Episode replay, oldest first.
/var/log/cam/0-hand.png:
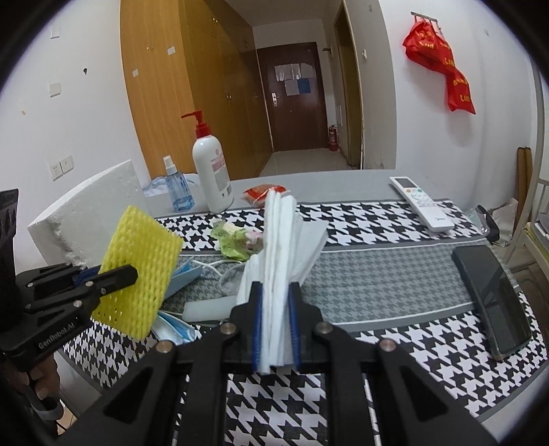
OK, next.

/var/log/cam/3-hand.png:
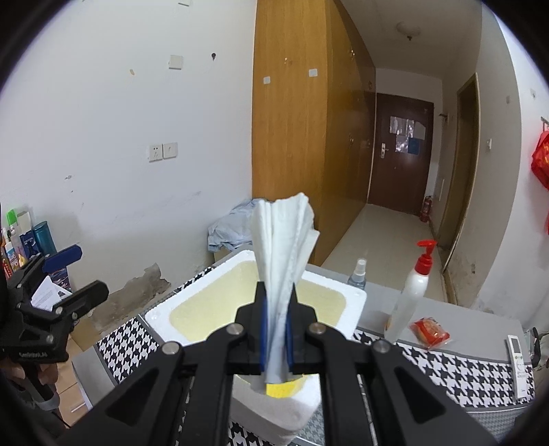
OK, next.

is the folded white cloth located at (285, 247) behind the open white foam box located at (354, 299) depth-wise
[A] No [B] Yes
[A]
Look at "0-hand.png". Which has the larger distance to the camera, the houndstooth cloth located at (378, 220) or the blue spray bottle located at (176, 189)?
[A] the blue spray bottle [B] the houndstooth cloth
[A]
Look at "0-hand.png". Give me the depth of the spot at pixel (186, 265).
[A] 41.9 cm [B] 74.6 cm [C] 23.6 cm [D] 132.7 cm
[C]
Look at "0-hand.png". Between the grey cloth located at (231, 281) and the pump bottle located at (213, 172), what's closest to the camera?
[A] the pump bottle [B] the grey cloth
[B]
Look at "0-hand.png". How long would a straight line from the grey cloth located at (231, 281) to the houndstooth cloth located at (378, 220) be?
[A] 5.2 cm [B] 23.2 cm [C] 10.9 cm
[B]
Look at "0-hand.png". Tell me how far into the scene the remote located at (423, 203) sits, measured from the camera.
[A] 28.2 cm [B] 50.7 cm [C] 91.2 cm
[A]
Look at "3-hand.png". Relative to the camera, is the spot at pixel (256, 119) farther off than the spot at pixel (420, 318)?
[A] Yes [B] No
[A]
